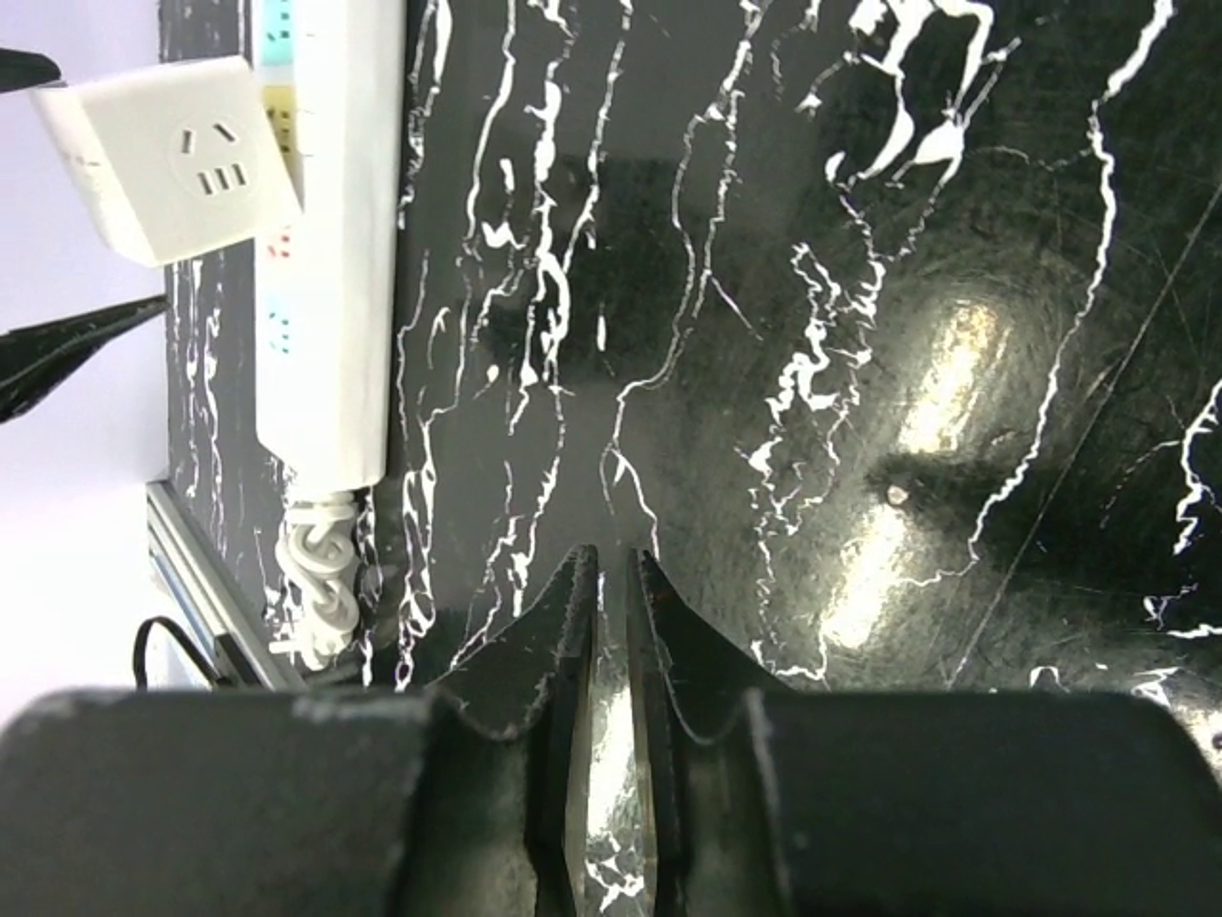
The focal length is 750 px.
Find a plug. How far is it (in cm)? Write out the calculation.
Location: (167, 148)
Opposite edges: (76, 185), (269, 123)
Apparent size = sqrt((269 - 76)**2 + (185 - 123)**2) = 203 px
Actual size ~ 7.4 cm
Depth = focal length * actual size / apparent size = 750 * 7.4 / 203 = 27.3 cm
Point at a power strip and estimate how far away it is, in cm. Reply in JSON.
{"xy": [329, 58], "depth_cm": 26.9}
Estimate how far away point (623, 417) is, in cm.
22.7
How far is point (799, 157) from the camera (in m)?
0.174
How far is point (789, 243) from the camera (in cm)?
17.9
